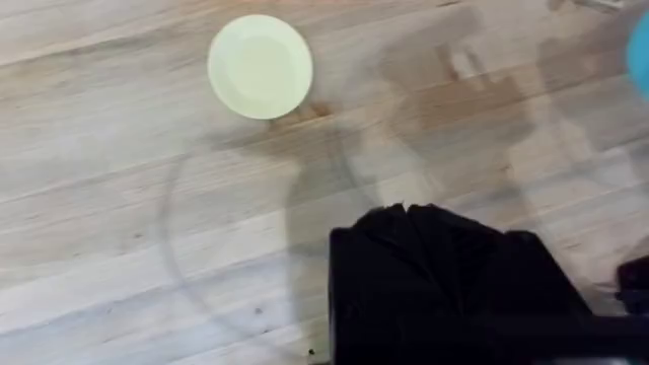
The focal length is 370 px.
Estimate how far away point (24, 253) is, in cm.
40.3
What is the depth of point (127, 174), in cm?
41.0
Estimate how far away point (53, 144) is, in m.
0.399
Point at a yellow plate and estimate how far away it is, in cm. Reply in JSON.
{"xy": [262, 66], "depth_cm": 41.7}
